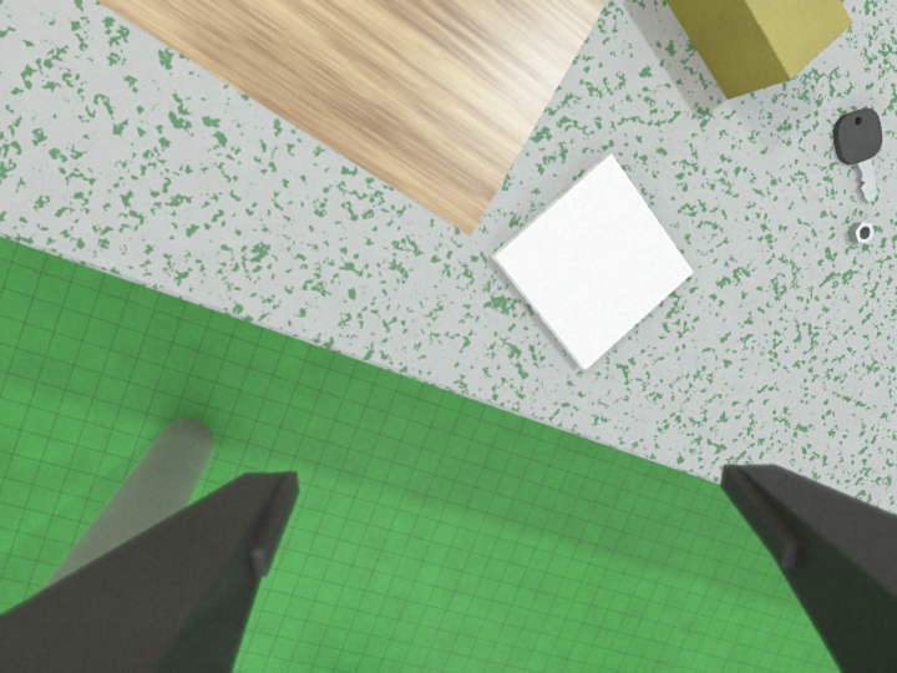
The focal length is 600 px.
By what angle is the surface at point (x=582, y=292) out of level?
0°
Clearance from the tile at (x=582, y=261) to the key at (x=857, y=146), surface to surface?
9.5 centimetres
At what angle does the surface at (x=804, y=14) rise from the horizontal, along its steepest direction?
0°
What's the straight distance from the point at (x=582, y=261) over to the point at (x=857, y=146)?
15.0 centimetres
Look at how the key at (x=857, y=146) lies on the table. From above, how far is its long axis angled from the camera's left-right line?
71°
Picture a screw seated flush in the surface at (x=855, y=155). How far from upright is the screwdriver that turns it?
0°
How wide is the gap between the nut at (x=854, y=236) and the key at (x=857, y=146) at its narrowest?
1.0 centimetres
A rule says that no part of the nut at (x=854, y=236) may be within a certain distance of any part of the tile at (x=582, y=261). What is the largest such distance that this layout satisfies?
9.0 centimetres
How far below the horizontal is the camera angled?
74°
